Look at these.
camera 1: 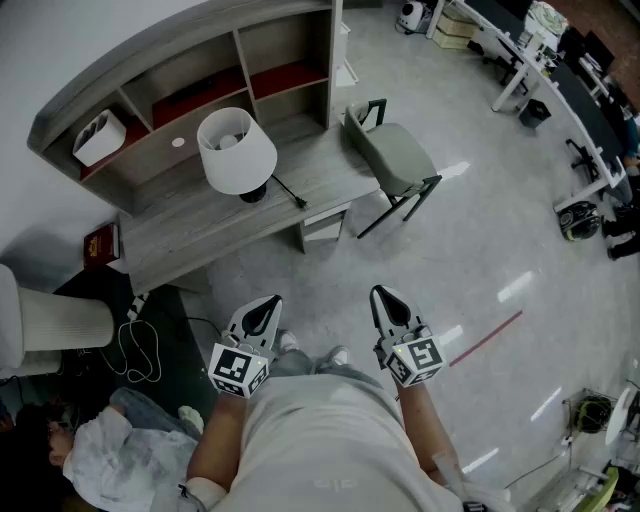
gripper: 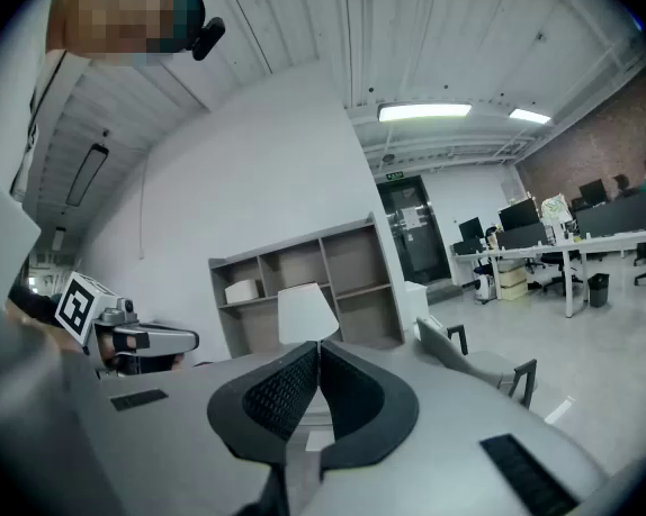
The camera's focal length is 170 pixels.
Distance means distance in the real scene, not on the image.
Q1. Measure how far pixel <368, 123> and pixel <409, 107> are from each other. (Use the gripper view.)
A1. 73.0 cm

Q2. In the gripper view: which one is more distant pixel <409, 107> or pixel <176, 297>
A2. pixel <409, 107>

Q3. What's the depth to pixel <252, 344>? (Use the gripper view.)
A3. 91.5 cm

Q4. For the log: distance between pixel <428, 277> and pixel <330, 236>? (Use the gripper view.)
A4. 313.2 cm

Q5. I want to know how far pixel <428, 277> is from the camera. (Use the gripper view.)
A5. 307.9 cm

